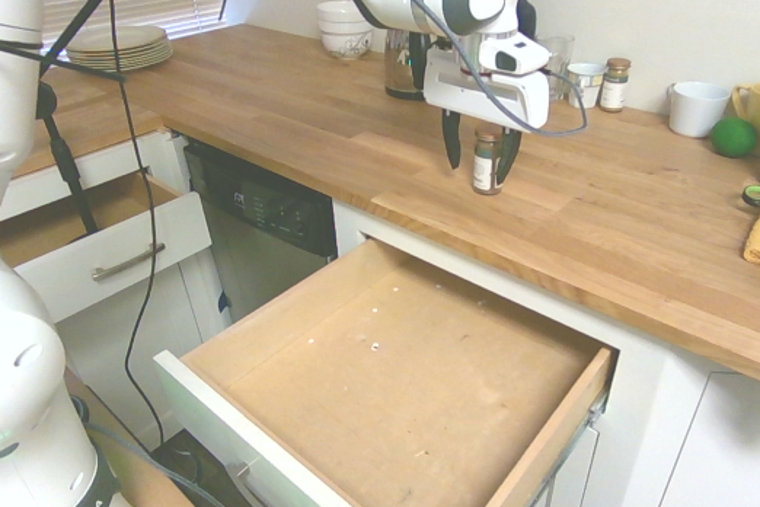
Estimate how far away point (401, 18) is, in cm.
68.7
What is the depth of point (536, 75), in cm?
73.8
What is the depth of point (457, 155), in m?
0.89
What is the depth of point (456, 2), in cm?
63.2
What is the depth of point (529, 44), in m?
0.75
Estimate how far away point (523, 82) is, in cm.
72.8
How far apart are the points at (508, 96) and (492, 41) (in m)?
0.08
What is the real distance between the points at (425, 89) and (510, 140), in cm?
15.9
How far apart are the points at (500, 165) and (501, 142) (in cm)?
3.6
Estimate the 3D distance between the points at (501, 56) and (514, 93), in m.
0.06
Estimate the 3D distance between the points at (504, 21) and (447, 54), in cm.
11.8
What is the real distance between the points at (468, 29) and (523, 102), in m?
0.14
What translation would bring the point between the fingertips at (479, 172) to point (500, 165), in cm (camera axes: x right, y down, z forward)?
2.4, -0.6, -4.9
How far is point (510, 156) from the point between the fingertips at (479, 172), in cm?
7.0
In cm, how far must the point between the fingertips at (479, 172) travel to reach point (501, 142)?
8.0
